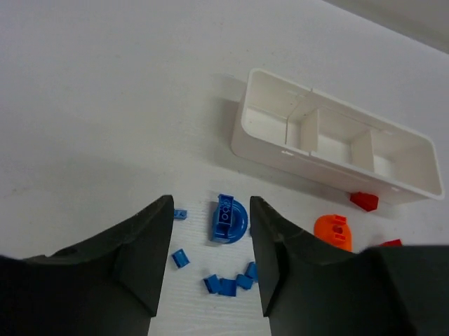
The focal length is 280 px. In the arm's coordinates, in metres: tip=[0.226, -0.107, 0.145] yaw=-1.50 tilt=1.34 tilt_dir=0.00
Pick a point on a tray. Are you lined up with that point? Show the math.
Tray: at (266, 140)
Spot straight below the gripper: (174, 247)
Gap right in the picture ≈ 0.080 m
Gap up in the picture ≈ 0.105 m
Picture right, in the arm's axes = (cos(yaw), sin(yaw)) = (cos(-1.50), sin(-1.50)) = (0.071, -0.997)
Picture up, in the arm's axes = (-sin(yaw), cos(yaw)) = (0.997, 0.071)
Move = gap right × picture right + gap up × picture up = 0.080 × (0.071, -0.997) + 0.105 × (0.997, 0.071) = (0.110, -0.072) m
Goal = tip + move = (0.226, -0.107) + (0.110, -0.072) = (0.336, -0.179) m
Length of the move = √(0.110² + (-0.072)²) = 0.131 m
Lined up (within 0.02 m)? 0.131 ≥ 0.02, so no
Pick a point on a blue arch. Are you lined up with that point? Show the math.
Blue arch: at (229, 220)
Spot straight below the gripper: (174, 247)
Gap right in the picture ≈ 0.052 m
Gap up in the picture ≈ 0.027 m
Picture right, in the arm's axes = (cos(yaw), sin(yaw)) = (cos(-1.50), sin(-1.50)) = (0.071, -0.997)
Picture up, in the arm's axes = (-sin(yaw), cos(yaw)) = (0.997, 0.071)
Move = gap right × picture right + gap up × picture up = 0.052 × (0.071, -0.997) + 0.027 × (0.997, 0.071) = (0.031, -0.050) m
Goal = tip + move = (0.226, -0.107) + (0.031, -0.050) = (0.257, -0.157) m
Length of the move = √(0.031² + (-0.050)²) = 0.059 m
Lined up (within 0.02 m)? 0.059 ≥ 0.02, so no
